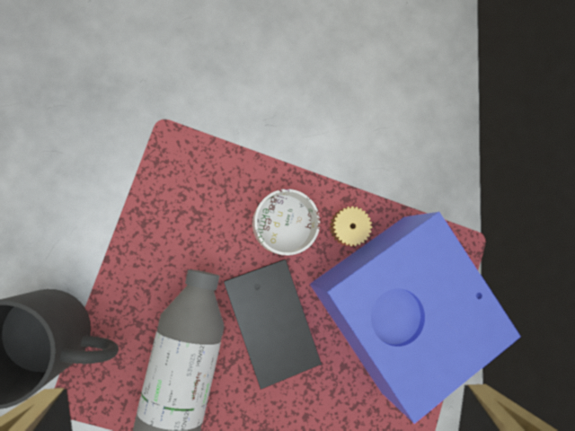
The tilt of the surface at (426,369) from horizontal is 0°.
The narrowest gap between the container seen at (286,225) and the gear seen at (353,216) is 1.9 cm.
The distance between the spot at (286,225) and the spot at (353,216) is 7.0 cm.
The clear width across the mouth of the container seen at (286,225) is 5.9 cm.
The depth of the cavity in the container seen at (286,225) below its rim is 3.0 cm.
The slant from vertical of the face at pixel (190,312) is 59°.
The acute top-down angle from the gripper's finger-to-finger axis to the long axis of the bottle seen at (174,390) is 78°.
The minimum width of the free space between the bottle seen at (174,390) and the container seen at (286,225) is 5.0 cm.
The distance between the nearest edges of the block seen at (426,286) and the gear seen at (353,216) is 0.6 cm.
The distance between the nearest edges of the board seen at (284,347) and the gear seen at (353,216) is 5.6 cm.
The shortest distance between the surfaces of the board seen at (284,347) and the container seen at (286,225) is 0.5 cm.
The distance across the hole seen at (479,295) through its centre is 0.6 cm.
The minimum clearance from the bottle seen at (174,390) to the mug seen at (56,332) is 2.8 cm.
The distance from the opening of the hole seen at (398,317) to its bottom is 0.9 cm.
